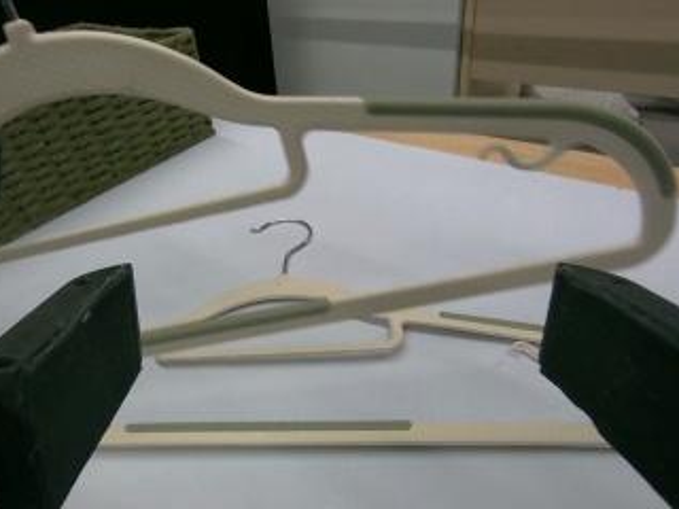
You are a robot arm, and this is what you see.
(1) How far does the spot at (531,219) lie from the point of view of this shot (m)?
Solution: 0.367 meters
(2) How far does the spot at (599,51) lie from the point of view of this shot (m)?
Solution: 1.266 meters
(3) How far does the spot at (571,215) lie from the point of view of this shot (m)?
Solution: 0.367 meters
(4) How far does the spot at (590,242) lie from the point of view of this shot (m)?
Solution: 0.339 meters
